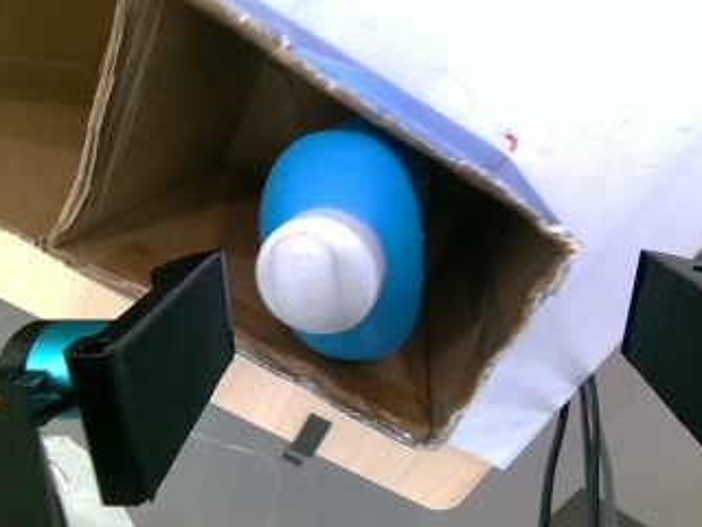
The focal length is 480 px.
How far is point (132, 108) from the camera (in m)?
0.16
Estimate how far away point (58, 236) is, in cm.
15.6
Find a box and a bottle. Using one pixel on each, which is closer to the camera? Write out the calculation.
Box: at (220, 82), depth ≈ 23.3 cm
Bottle: at (343, 236), depth ≈ 11.7 cm
Compare the depths: 11.7 < 23.3
Closer to the camera: bottle
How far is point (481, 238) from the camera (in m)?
0.25
